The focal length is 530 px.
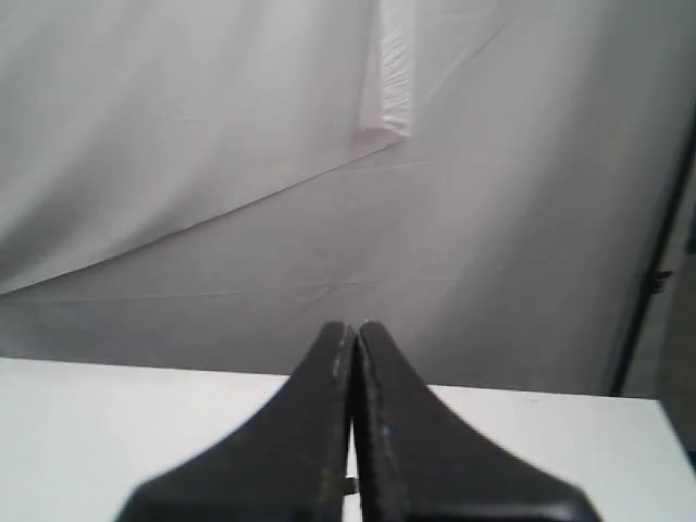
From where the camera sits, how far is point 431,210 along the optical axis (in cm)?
106.3

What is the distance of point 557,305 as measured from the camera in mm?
1114

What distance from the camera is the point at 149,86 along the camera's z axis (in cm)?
95.4

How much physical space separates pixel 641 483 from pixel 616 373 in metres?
0.68

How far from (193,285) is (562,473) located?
802 millimetres

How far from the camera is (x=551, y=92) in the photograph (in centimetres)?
95.1

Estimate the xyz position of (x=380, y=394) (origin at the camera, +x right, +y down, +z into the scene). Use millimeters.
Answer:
(5, 25, 86)

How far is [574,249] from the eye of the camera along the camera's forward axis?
106.1 centimetres

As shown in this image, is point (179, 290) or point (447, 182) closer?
point (447, 182)

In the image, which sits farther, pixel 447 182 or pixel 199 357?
pixel 199 357

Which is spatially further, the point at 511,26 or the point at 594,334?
the point at 594,334

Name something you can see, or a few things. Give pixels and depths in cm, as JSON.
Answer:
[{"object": "tabletop", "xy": [108, 425], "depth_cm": 62.0}]

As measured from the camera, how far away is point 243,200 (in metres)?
1.06

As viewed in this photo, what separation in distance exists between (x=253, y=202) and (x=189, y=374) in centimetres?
44.7

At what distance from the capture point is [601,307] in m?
1.11

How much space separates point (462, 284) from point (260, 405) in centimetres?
58.8

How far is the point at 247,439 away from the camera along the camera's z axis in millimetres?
69

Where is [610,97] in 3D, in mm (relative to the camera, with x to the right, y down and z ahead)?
(457, -247, 940)
